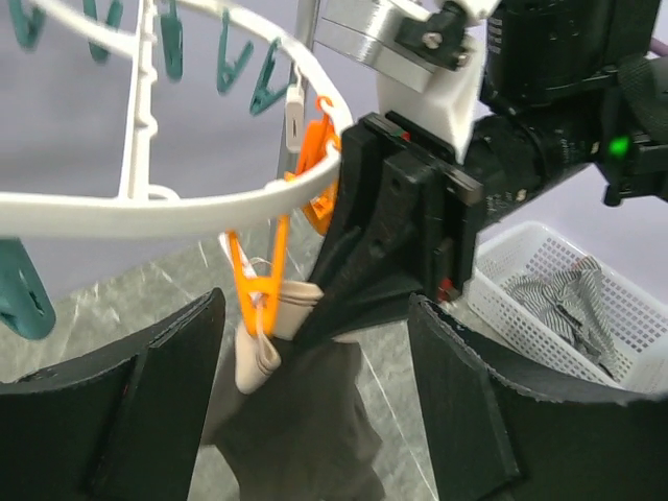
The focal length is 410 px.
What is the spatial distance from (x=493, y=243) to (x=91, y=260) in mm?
670

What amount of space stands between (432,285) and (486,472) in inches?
5.81

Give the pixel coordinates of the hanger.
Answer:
(157, 214)

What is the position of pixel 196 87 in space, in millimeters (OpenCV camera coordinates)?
(-189, -231, 564)

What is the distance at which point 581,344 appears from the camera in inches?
27.01

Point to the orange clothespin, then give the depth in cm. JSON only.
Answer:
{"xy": [261, 287], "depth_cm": 21.3}

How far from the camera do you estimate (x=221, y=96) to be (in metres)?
0.60

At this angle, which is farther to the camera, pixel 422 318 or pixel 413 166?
pixel 413 166

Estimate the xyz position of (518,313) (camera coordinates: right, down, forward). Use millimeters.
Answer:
(294, 96, 643)

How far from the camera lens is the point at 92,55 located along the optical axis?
1.480ft

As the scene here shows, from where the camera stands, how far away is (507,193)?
0.21 m

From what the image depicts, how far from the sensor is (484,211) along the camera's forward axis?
0.19 m

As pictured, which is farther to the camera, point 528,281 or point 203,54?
point 528,281

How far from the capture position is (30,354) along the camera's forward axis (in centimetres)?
53.4

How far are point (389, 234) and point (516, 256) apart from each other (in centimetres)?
72.1

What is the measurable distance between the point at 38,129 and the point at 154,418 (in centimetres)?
50.4

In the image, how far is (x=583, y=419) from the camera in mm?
46

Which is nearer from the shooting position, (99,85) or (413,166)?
(413,166)

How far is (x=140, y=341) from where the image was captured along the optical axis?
96mm
